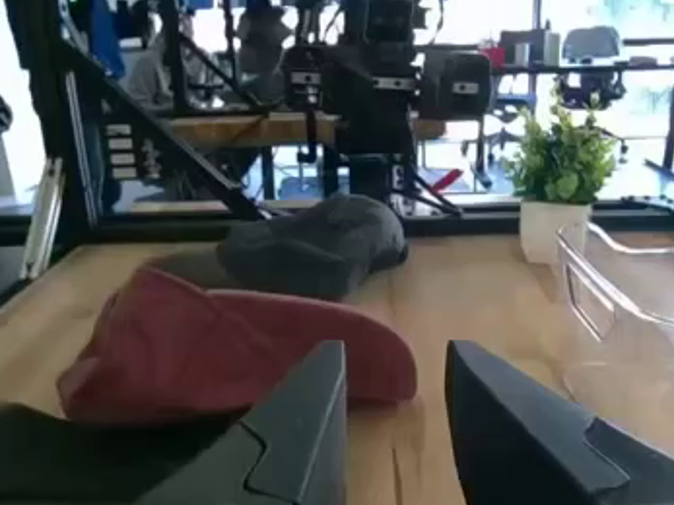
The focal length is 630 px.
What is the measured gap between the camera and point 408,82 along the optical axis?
0.57 m

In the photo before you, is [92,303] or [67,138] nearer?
[92,303]

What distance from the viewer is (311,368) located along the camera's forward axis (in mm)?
93

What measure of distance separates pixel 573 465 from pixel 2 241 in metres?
0.87

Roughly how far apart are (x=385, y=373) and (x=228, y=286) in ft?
0.80

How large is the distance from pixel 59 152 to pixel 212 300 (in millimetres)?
489

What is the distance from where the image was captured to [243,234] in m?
0.63

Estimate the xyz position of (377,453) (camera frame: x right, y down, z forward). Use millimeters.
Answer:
(24, 119, 372)

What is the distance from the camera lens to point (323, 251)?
558mm

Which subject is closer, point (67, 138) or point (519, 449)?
point (519, 449)

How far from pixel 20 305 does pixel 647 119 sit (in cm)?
388.5

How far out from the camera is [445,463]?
36.1 cm

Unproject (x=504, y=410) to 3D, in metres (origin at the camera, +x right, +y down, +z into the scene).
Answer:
(0.021, 0.020, 0.078)

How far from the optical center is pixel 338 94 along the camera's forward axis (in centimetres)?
56.8

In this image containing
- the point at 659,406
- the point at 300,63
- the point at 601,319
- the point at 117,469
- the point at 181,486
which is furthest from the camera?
the point at 300,63

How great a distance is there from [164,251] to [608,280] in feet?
1.61

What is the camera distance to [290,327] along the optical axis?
1.240 feet

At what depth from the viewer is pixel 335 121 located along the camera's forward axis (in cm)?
58.7

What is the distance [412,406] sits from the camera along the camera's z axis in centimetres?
41.7

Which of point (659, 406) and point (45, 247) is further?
point (45, 247)

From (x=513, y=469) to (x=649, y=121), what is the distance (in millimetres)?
4175

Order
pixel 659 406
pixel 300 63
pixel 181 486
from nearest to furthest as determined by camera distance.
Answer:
1. pixel 181 486
2. pixel 659 406
3. pixel 300 63

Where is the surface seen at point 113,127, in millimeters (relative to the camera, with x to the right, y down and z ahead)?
(-288, -161, 823)
